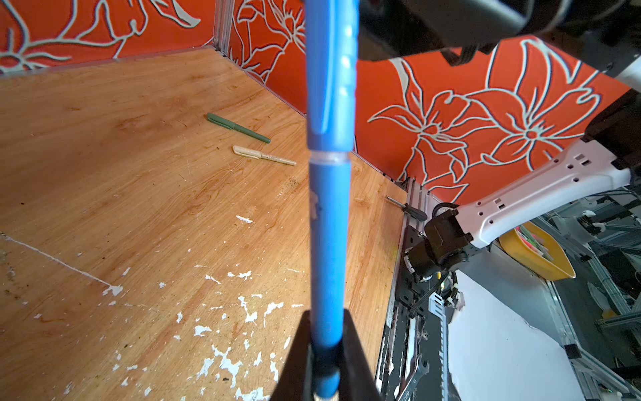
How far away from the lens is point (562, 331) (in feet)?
1.968

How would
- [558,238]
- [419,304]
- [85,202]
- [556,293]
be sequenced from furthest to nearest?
[558,238], [556,293], [419,304], [85,202]

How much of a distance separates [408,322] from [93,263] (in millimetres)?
474

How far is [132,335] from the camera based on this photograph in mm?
246

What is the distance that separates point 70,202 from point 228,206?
190 millimetres

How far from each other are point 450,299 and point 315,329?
0.528 m

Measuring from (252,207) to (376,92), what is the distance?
0.465 m

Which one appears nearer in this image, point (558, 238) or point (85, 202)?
point (85, 202)

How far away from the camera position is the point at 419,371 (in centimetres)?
36.1

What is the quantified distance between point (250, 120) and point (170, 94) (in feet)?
0.549

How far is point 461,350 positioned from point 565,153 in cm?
35.4

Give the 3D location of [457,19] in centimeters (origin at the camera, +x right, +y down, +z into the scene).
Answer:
(3.8, -4.7, 6.5)

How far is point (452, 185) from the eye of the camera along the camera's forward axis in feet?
2.297

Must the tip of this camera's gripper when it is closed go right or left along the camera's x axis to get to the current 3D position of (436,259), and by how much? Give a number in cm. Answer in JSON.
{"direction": "right", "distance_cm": 21.0}

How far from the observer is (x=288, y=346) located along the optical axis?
305 millimetres

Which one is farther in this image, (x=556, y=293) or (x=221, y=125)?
(x=556, y=293)

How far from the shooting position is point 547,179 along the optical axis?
1.042ft

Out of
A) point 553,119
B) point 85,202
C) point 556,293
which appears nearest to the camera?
point 85,202

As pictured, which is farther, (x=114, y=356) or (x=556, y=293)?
(x=556, y=293)

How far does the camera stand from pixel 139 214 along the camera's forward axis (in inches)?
12.55

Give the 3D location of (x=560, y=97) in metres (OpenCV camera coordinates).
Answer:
(0.526, -0.199, 0.503)

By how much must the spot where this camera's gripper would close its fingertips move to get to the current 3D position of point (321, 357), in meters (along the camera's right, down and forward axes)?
(-0.001, 0.000, -0.020)

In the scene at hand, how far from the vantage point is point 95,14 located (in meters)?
0.429

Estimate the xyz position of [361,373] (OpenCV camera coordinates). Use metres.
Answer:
(0.010, 0.047, 0.062)

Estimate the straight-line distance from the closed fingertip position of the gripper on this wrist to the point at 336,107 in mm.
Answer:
81

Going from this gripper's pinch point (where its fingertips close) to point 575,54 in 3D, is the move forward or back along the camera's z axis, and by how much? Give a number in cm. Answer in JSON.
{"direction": "forward", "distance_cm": 4.7}

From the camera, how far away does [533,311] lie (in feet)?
1.965
